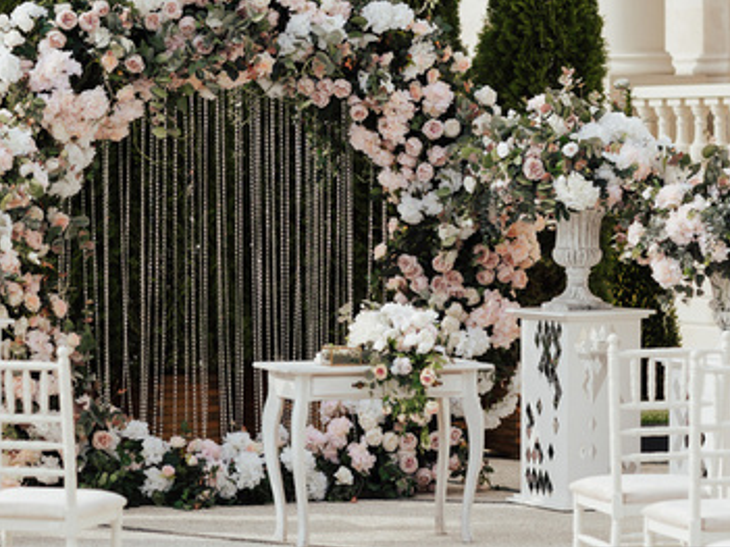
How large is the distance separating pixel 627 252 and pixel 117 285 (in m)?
3.32

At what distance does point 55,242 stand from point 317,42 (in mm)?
2043

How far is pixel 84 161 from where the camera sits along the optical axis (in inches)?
515

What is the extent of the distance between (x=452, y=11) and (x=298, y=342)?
9.08 ft

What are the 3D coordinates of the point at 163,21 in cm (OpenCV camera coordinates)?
(-122, -152, 1316)

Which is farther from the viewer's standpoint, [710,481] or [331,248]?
[331,248]

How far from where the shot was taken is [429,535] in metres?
12.2

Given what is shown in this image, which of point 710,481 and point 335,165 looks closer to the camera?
point 710,481

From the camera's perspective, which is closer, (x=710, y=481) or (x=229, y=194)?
(x=710, y=481)

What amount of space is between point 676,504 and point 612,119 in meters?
4.84

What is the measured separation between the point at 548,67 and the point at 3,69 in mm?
4219

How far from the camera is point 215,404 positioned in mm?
14467

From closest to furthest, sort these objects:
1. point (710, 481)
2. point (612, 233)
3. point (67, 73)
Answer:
point (710, 481), point (67, 73), point (612, 233)

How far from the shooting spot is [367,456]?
13.7 metres

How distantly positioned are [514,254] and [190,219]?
2.12m

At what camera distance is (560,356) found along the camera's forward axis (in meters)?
13.4

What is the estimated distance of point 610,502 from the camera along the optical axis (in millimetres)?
9370

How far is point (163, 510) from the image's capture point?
525 inches

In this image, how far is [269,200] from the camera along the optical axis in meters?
14.4

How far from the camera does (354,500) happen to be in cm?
1372

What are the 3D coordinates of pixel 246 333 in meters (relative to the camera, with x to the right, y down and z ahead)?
(-0.79, 0.40, 14.47)

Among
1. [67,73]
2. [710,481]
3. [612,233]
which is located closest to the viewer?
[710,481]

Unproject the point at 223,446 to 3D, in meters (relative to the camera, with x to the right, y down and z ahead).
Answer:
(-0.89, 1.09, 13.76)
